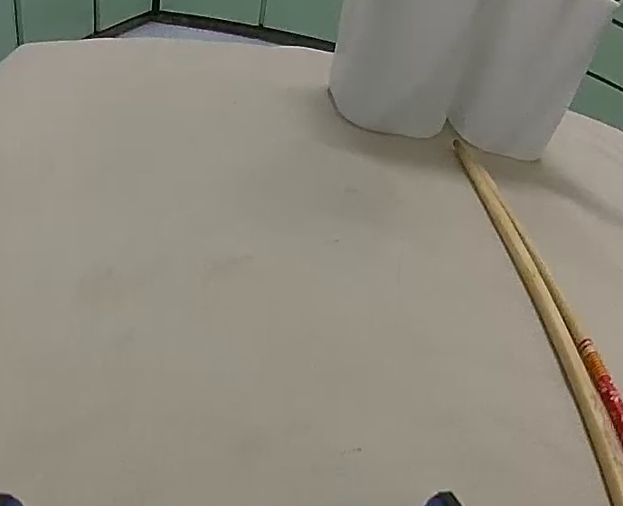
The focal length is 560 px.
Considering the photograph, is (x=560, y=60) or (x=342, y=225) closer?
(x=342, y=225)

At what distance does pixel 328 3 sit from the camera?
198.3 centimetres

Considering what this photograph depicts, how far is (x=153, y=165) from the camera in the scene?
0.242 metres

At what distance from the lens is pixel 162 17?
2.187m

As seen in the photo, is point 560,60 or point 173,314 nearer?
point 173,314

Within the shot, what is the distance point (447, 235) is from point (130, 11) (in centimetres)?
212.2

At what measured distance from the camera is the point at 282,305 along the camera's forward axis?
0.186 meters

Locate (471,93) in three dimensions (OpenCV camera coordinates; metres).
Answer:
(0.096, -0.097, 0.313)

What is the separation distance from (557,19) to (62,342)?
28.7 centimetres

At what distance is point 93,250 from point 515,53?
0.245 m

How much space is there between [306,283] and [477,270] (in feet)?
0.254

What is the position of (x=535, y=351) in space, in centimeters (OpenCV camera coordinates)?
(8.5, 3.3, 19.4)

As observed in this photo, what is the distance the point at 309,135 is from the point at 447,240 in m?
0.097

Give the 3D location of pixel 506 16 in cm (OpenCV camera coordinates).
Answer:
(10.8, -13.0, 26.9)

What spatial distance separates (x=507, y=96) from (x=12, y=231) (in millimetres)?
269

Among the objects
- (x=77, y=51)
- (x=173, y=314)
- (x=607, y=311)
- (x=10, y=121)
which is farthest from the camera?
(x=77, y=51)

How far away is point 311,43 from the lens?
2.095 metres

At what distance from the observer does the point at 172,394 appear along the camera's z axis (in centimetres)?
14.8

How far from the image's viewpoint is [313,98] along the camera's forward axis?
0.336 metres

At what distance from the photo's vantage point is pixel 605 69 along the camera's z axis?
1.766m

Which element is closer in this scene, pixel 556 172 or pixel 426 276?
pixel 426 276

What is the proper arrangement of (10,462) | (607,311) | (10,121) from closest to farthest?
(10,462) → (607,311) → (10,121)

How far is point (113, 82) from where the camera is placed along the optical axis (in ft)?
1.029
